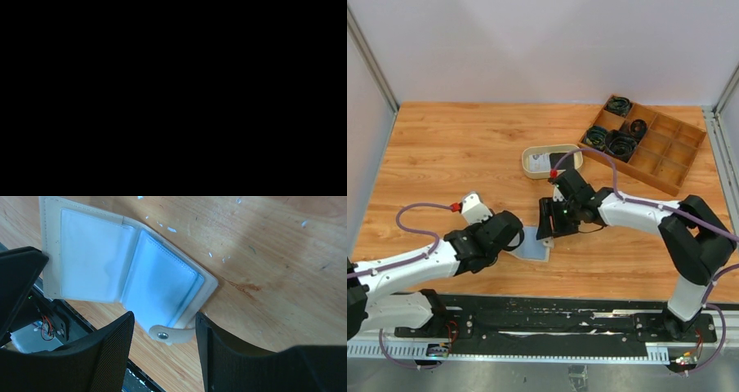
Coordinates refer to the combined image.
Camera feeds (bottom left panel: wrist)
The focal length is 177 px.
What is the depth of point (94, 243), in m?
0.15
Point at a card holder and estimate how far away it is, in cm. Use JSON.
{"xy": [123, 269], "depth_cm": 17.9}
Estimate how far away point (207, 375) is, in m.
0.10
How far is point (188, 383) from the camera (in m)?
0.22
